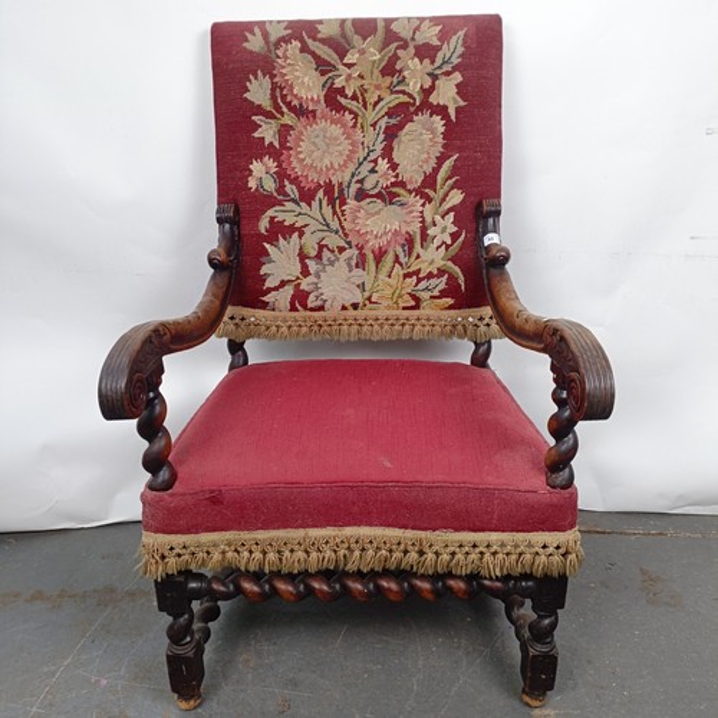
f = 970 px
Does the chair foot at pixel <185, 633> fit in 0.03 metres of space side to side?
No.
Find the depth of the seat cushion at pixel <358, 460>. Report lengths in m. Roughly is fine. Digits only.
1.40
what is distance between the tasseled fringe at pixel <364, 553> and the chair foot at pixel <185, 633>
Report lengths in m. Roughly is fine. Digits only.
0.32
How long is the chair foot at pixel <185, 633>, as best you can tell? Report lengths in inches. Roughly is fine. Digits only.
8
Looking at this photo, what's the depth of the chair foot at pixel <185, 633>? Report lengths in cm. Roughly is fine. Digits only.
149
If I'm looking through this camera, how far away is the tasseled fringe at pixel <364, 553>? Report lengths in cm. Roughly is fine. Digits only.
141
